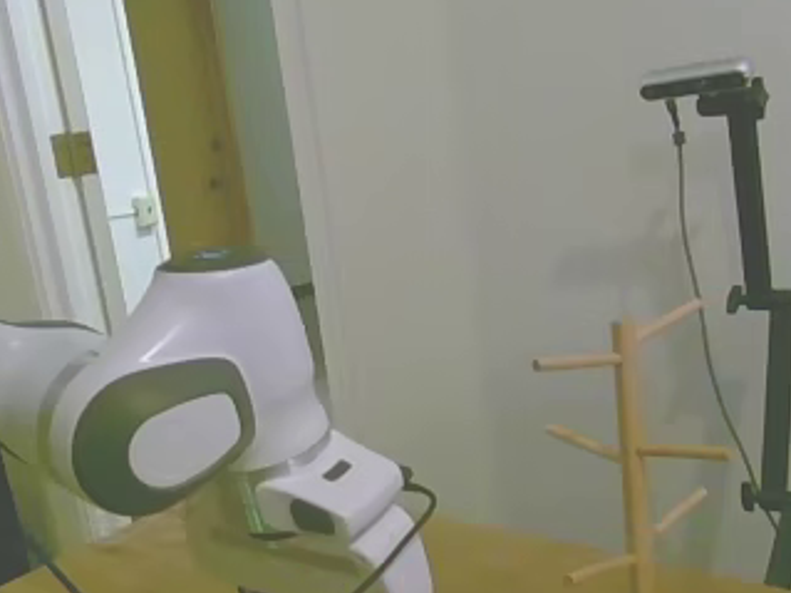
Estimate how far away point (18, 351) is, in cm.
60.4
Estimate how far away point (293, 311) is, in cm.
60.3
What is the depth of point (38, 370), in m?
0.58
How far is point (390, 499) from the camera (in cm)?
61.7
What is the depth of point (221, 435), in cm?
55.7
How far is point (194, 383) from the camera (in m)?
0.55
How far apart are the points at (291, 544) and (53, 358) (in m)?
0.20
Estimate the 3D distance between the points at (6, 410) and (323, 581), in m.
0.23
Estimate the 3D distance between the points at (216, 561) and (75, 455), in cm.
21.9
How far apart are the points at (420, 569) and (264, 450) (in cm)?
12.9
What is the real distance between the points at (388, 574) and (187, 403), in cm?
17.0
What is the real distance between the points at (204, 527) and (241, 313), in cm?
20.7
